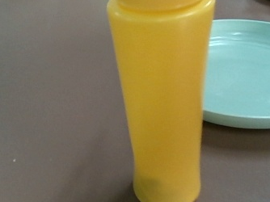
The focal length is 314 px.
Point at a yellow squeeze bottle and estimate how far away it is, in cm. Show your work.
Pixel: (162, 73)
Endpoints: (116, 58), (206, 65)
Size in the image = √((206 - 116)² + (65 - 58)²) = 90 px
Actual size ≈ 4.2 cm
Distance from the camera = focal length × actual size / size in the image = 314 × 4.2 / 90 = 14.7 cm
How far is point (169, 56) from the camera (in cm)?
12.9
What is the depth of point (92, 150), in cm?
25.0
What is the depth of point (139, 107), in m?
0.154
